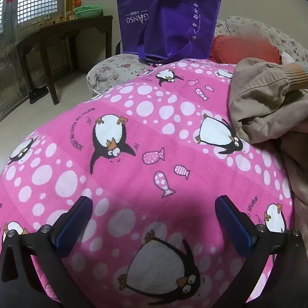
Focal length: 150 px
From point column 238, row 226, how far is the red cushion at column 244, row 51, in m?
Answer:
0.764 meters
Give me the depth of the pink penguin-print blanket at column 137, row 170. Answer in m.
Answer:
0.113 meters
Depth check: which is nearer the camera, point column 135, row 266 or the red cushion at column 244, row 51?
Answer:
point column 135, row 266
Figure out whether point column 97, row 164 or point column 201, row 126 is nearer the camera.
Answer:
point column 97, row 164
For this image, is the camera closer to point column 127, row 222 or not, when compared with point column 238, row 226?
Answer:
no
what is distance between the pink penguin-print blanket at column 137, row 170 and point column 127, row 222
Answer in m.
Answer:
0.041 meters
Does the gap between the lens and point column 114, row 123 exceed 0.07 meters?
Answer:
yes
